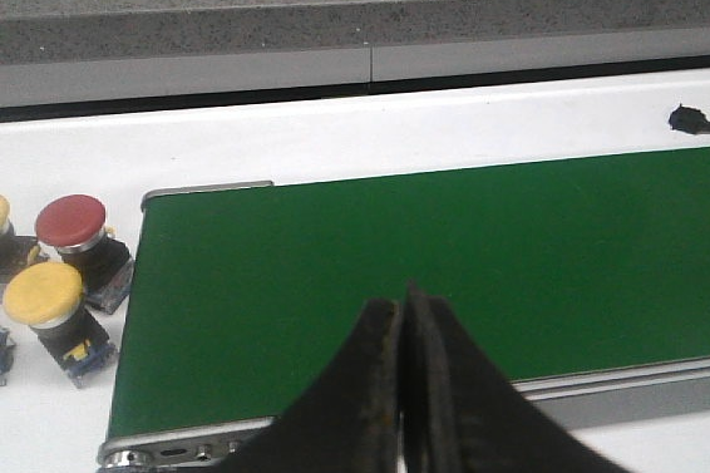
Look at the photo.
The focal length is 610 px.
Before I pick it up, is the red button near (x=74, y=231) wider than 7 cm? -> no
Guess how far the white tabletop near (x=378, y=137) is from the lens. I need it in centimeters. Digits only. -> 52
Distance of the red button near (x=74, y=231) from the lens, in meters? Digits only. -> 0.35
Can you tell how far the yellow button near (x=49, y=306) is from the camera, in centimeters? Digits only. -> 32
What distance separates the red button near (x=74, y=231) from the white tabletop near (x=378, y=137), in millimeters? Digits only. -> 248
